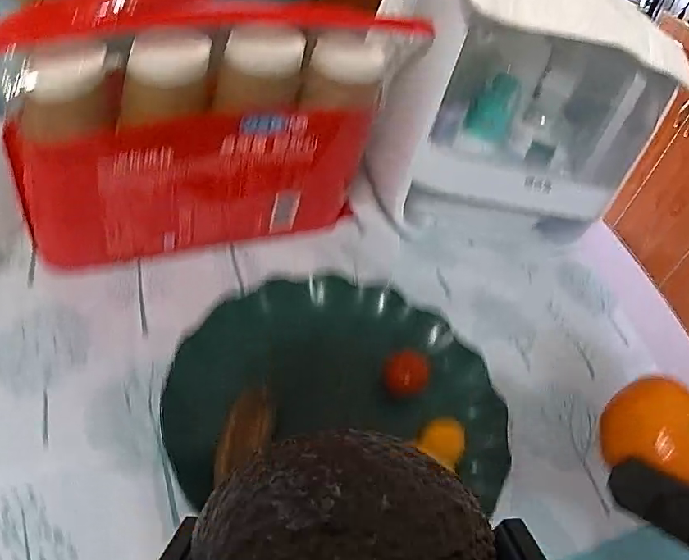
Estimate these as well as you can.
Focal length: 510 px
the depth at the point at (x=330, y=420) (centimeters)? 34.0 centimeters
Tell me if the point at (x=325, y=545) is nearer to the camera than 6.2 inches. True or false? true
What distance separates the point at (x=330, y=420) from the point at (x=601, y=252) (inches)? 18.0 inches
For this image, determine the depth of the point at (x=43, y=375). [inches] 12.7 inches
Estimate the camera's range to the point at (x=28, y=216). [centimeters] 34.9 centimeters
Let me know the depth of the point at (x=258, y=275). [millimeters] 435 millimeters
